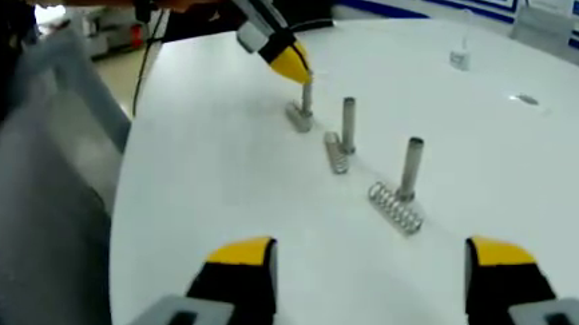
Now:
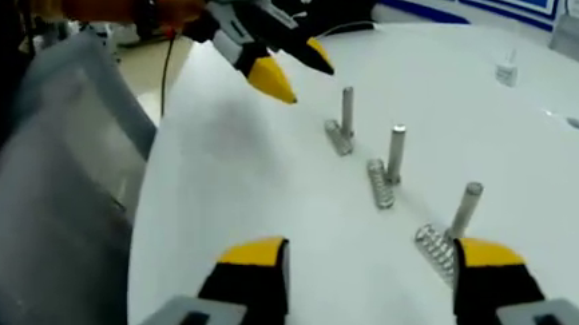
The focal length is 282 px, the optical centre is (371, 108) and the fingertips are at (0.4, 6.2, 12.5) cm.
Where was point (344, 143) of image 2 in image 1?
[303, 122]
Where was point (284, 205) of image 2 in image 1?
[253, 186]
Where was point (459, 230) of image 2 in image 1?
[408, 188]
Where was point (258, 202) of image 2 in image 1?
[229, 186]
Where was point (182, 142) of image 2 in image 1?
[156, 133]
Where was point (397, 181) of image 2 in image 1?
[352, 150]
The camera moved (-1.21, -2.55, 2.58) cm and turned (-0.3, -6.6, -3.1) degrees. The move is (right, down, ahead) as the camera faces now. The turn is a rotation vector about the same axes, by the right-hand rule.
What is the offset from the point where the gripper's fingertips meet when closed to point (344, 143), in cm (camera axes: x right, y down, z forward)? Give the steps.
Match in image 1: (303, 122)
Lens distortion: small
With the camera's turn undone = (303, 122) rotated by (0.3, 6.6, 3.1) degrees = (336, 117)
Parallax in y = 117 − 143 = -26 px
Pixels from centre = 117 − 108 = 9 px
Depth = (focal length × move down − pixels from centre × move ahead) / parallax = (282 × (-2.55) − 9 × 2.58) / (-26) = (-719.1 − 23.22) / (-26) = -742.32 / (-26) = 28.6 cm
Right of the camera = (x − centre x) × depth / focal length = (344 − 371) × 28.6 / 282 = -2.7 cm
Down from the camera = (y − centre y) × depth / focal length = (143 − 108) × 28.6 / 282 = 3.5 cm
From the fingertips = (right, down, depth) − fingertips = (-2.7, 3.5, 28.6) − (0.4, 6.2, 12.5) = (-3.1, -2.7, 16.1) cm
Between the fingers? no
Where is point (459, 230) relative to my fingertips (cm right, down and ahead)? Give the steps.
Match in image 1: (408, 188)
Lens distortion: too large to triangulate
Depth by eye ≈ 18.7 cm
Right of the camera ≈ 6.5 cm
Down from the camera ≈ 9.0 cm
From the fingertips = (right, down, depth) − fingertips = (6.5, 9.0, 18.7) − (0.4, 6.2, 12.5) = (6.1, 2.8, 6.2) cm
Between the fingers? no
